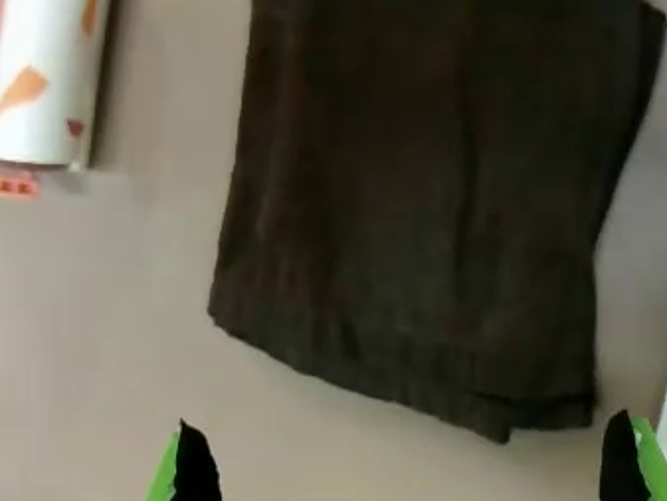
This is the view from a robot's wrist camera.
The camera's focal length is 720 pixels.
**Question:** distance camera pixel (404, 343)
1. 258 millimeters
2. 128 millimeters
3. 522 millimeters
4. 63 millimeters
**Answer:** 1. 258 millimeters

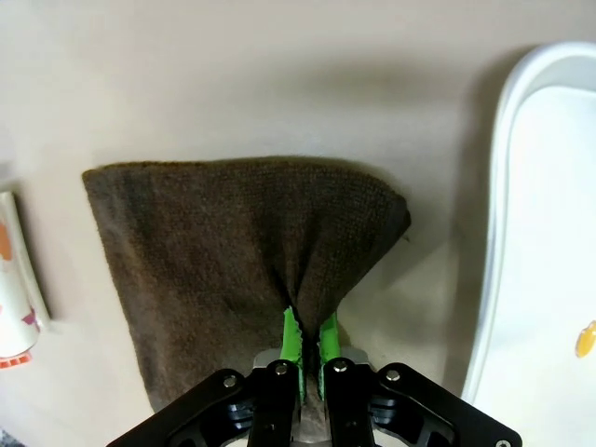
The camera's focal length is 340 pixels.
**Question:** distance camera the cloth at (215, 251)
1. 543 millimeters
2. 152 millimeters
3. 1025 millimeters
4. 288 millimeters
**Answer:** 2. 152 millimeters

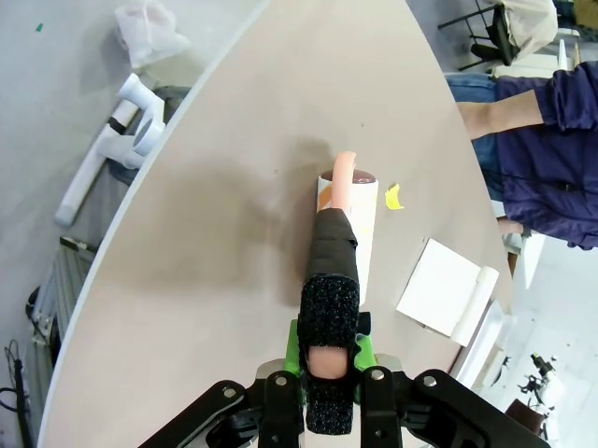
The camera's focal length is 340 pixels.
**Question:** distance camera the table at (225, 140)
1. 210 millimeters
2. 425 millimeters
**Answer:** 1. 210 millimeters

